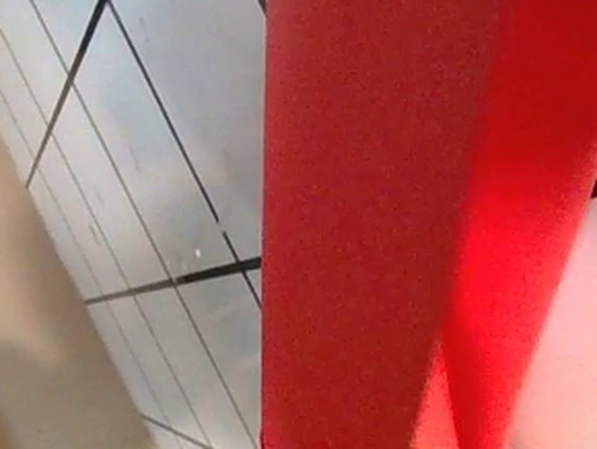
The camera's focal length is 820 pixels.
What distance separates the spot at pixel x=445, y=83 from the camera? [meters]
About 0.091 meters.
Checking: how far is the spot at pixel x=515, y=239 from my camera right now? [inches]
About 4.6 inches.
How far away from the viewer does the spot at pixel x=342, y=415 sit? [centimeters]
About 9.2 centimeters.
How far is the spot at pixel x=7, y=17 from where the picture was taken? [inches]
About 16.5 inches.
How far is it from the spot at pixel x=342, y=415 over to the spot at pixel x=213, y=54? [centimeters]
About 14.2 centimeters.
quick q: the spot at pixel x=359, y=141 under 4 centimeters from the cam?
No.
